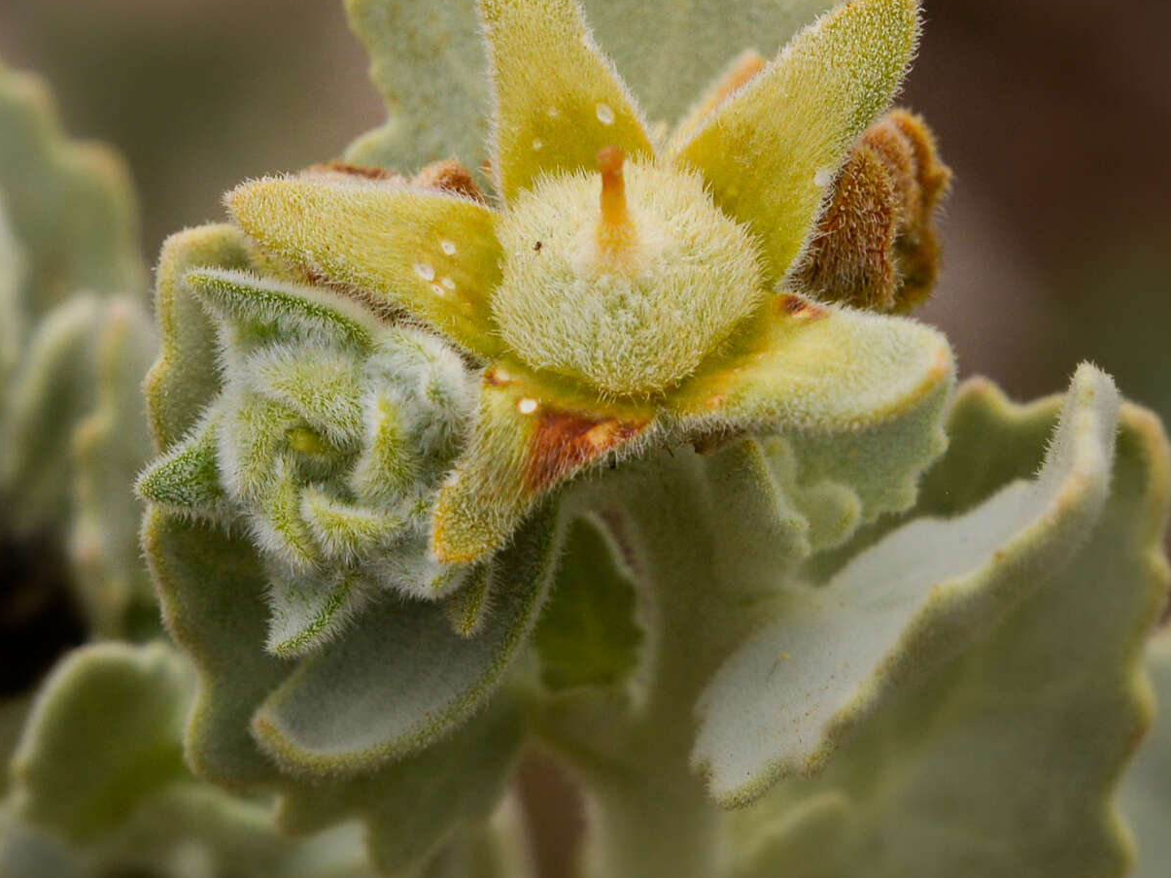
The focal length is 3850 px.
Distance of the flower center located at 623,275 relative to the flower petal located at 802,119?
It's about 0.007 metres.
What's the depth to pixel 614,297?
It's about 0.111 metres away.
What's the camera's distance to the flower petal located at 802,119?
Approximately 0.113 metres.
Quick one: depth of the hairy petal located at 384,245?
Depth: 0.112 metres.
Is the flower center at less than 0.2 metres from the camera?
Yep
